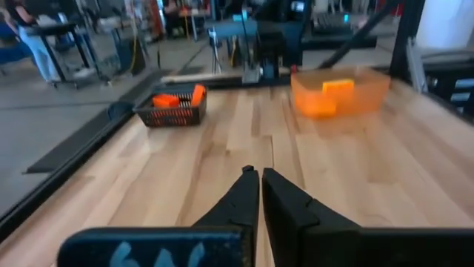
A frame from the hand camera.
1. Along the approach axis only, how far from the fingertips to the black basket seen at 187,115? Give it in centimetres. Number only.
41.9
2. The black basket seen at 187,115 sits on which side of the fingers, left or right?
left
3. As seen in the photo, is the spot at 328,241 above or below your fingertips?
below
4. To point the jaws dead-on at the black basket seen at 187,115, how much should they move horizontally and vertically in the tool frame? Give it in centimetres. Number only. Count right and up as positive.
(-12.7, -8.4)
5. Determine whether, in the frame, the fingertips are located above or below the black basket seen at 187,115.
below
